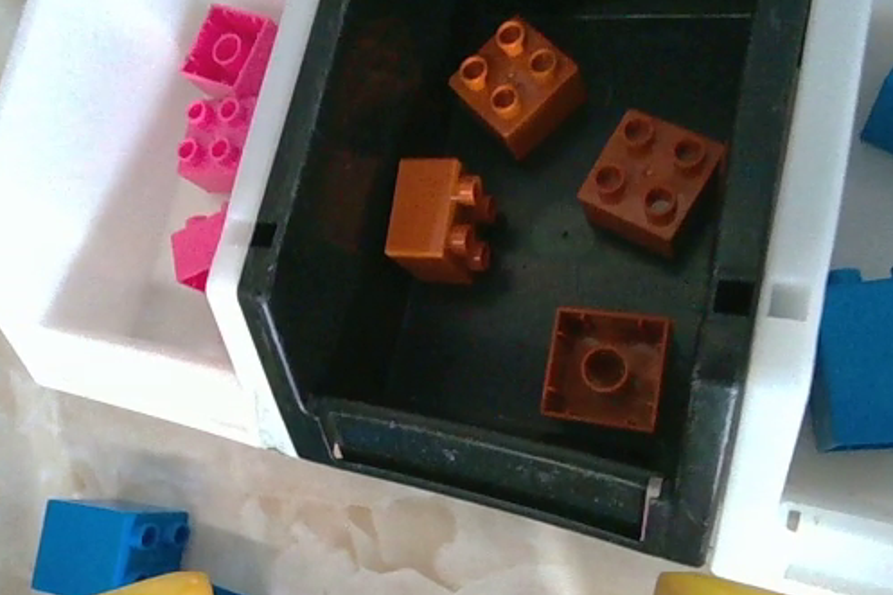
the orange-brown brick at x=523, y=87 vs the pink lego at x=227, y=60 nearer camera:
the orange-brown brick
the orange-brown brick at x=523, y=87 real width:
4 centimeters
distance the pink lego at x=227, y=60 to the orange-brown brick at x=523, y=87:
13 centimeters
